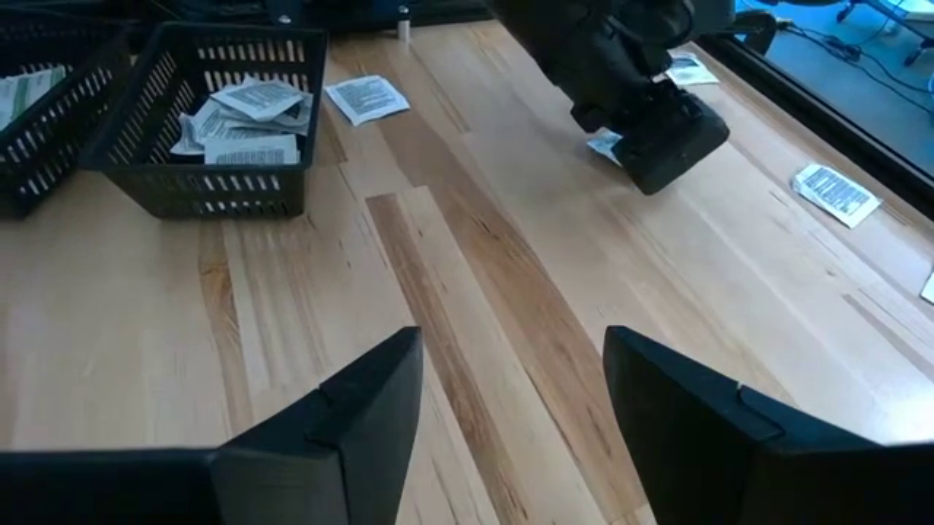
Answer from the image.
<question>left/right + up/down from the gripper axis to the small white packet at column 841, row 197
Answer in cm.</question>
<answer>Move the gripper 27.6 centimeters to the right and 2.6 centimeters down.</answer>
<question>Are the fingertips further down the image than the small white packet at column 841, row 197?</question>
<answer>Yes.</answer>
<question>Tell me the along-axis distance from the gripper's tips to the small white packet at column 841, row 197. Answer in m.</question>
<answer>0.269 meters more.</answer>
